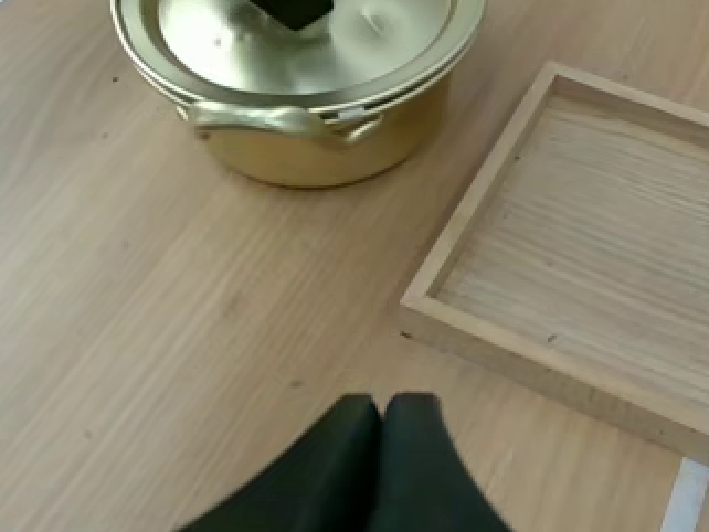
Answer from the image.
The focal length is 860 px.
The range from the camera to the worktop at column 104, row 303 is 39.5 centimeters.
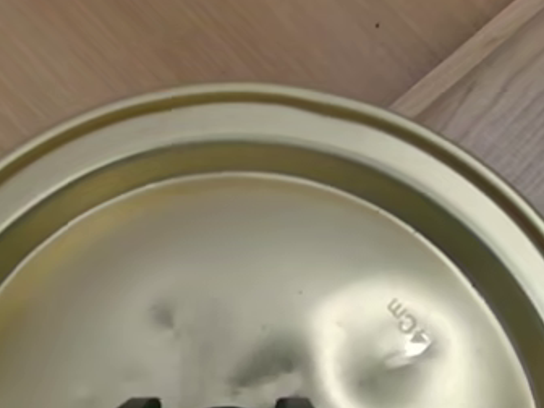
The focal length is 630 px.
The range from the camera to the lid at column 245, row 272 is 14.1 centimeters.
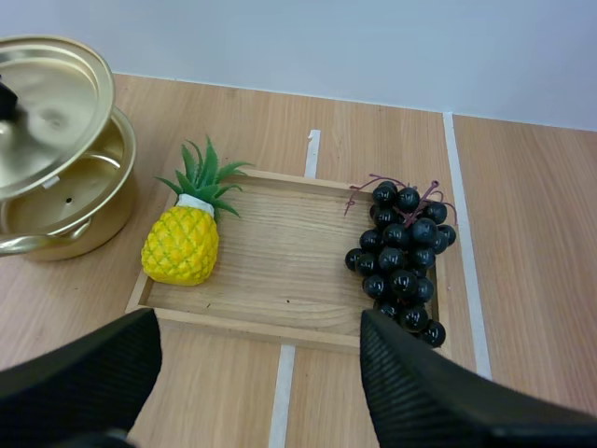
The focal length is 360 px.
The range from the camera to the wooden tray at column 281, row 271 is 32.8 centimeters.
